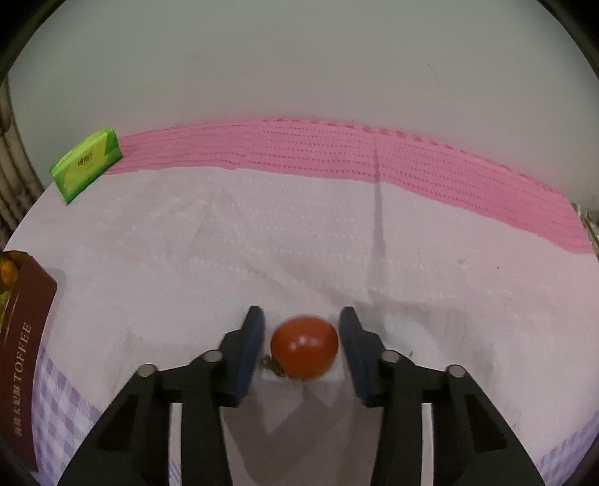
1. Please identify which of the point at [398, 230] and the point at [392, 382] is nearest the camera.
the point at [392, 382]
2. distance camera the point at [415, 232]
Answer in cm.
approximately 16.6 cm
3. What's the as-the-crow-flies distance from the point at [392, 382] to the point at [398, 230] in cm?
approximately 12.7 cm
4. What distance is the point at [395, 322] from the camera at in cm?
approximately 12.2 cm
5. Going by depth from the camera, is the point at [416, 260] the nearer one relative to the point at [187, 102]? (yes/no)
yes
